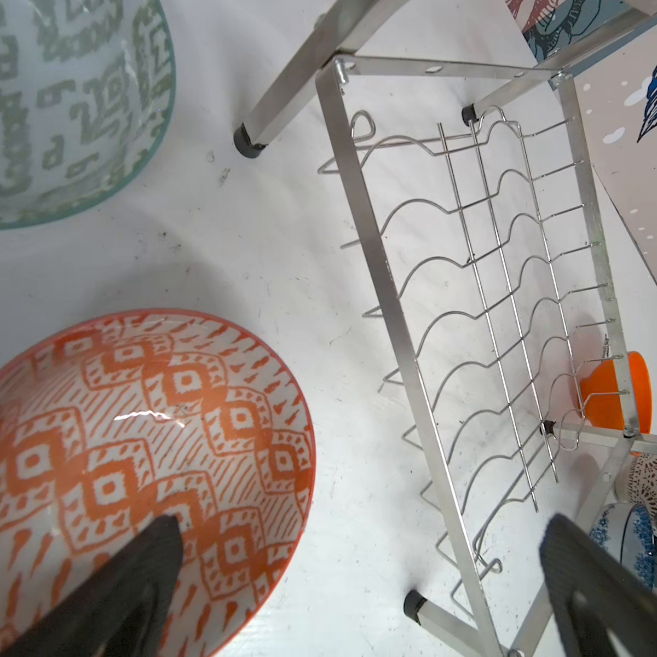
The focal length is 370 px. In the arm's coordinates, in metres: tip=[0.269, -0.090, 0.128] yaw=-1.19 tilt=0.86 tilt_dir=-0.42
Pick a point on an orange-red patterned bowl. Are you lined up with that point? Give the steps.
Orange-red patterned bowl: pixel (147, 416)
Going straight down, the gripper lands at: (219, 456)
Gap right in the image ≈ -0.027 m
Gap up in the image ≈ 0.018 m
Image right, in the arm's axes = (cos(yaw), sin(yaw)) = (cos(-1.19), sin(-1.19)) = (0.372, -0.928)
Image up, in the arm's axes = (-sin(yaw), cos(yaw)) = (0.928, 0.372)
Move = gap right × image right + gap up × image up = -0.027 × (0.372, -0.928) + 0.018 × (0.928, 0.372) = (0.007, 0.032) m
New position = tip + move = (0.269, -0.090) + (0.007, 0.032) = (0.276, -0.058) m
Length of the move = √(0.007² + 0.032²) = 0.033 m
Lined up (within 0.02 m)? 0.033 ≥ 0.02, so no
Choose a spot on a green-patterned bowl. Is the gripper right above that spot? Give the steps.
Green-patterned bowl: pixel (5, 103)
Going straight down, the gripper lands at: (219, 456)
Gap right in the image ≈ -0.079 m
Gap up in the image ≈ 0.131 m
Image right, in the arm's axes = (cos(yaw), sin(yaw)) = (cos(-1.19), sin(-1.19)) = (0.372, -0.928)
Image up, in the arm's axes = (-sin(yaw), cos(yaw)) = (0.928, 0.372)
Move = gap right × image right + gap up × image up = -0.079 × (0.372, -0.928) + 0.131 × (0.928, 0.372) = (0.092, 0.122) m
New position = tip + move = (0.269, -0.090) + (0.092, 0.122) = (0.361, 0.032) m
Length of the move = √(0.092² + 0.122²) = 0.153 m
Lined up (within 0.02 m)? 0.153 ≥ 0.02, so no
